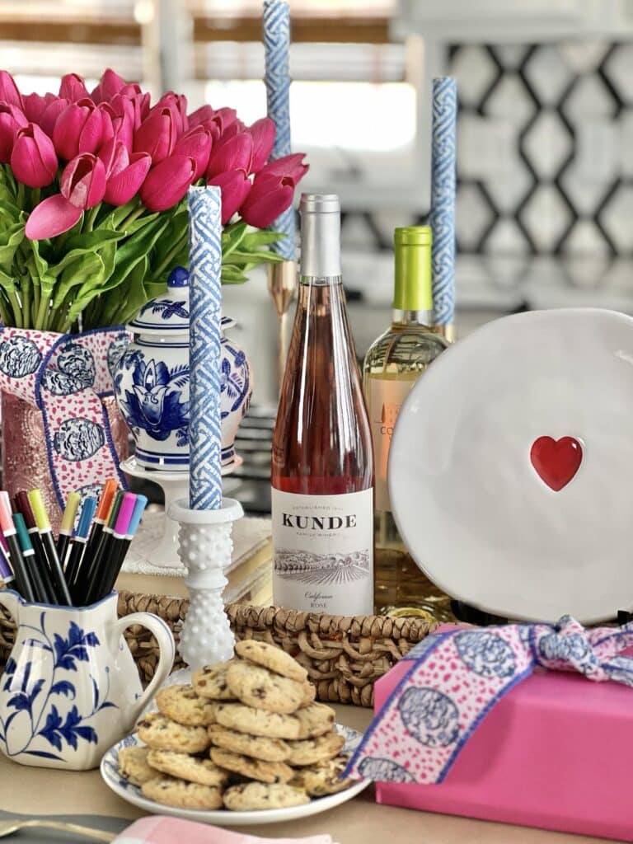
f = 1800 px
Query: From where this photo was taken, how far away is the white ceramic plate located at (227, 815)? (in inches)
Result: Depth: 44.7 inches.
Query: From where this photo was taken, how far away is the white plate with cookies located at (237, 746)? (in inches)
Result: Depth: 44.6 inches.
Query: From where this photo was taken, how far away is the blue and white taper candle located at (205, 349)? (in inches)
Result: Depth: 50.2 inches.
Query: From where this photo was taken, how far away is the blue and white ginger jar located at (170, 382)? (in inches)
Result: Depth: 56.3 inches.
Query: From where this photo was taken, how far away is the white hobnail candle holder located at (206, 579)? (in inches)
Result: Depth: 51.0 inches.
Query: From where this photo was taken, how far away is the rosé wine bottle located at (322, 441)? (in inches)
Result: Depth: 54.3 inches.
